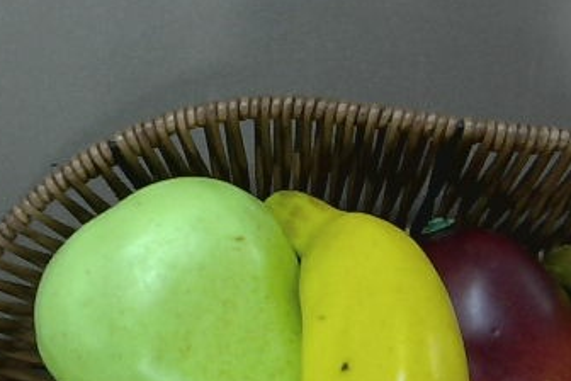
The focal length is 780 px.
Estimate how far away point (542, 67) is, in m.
0.274
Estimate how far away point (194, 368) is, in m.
0.199
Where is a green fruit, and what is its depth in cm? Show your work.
Location: (169, 327)
Endpoints: (52, 258), (299, 351)
Apparent size = sqrt((299 - 52)^2 + (351 - 258)^2) = 264 px
True size: about 7.0 cm
Distance = focal length * true size / apparent size = 780 * 7.0 / 264 = 20.7 cm
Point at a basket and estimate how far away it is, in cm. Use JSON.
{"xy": [546, 186], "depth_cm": 24.4}
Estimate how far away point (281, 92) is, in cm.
27.6
